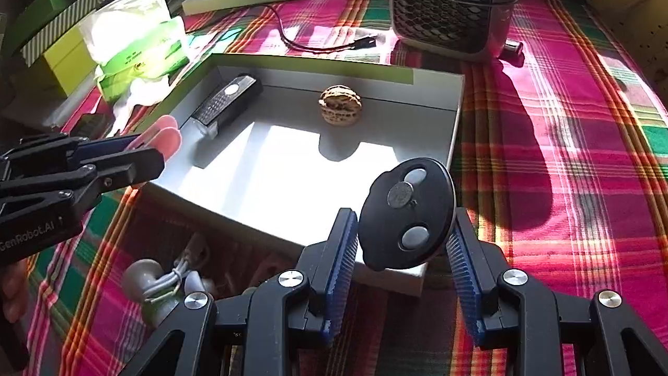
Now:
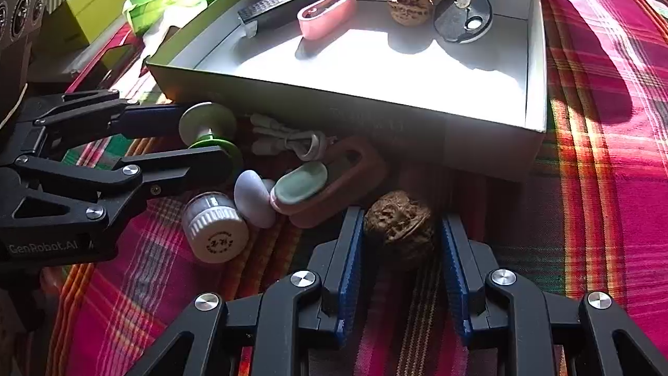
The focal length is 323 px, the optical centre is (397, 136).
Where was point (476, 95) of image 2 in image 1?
hidden
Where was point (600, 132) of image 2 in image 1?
[508, 239]
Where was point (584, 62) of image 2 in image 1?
[508, 158]
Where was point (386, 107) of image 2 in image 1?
[294, 246]
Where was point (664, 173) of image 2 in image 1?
[572, 277]
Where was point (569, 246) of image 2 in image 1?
[456, 350]
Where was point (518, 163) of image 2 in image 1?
[409, 288]
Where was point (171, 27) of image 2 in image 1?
[136, 106]
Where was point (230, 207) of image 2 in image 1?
hidden
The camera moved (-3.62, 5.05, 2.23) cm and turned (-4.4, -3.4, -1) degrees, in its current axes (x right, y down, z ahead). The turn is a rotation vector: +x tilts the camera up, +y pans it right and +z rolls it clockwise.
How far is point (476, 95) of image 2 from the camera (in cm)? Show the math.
Same point in image 1: hidden, so can't triangulate
Depth by eye ≈ 17.0 cm
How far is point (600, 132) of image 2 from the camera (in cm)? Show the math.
Same point in image 1: (508, 239)
Lens distortion: too large to triangulate
Depth by eye ≈ 15.0 cm
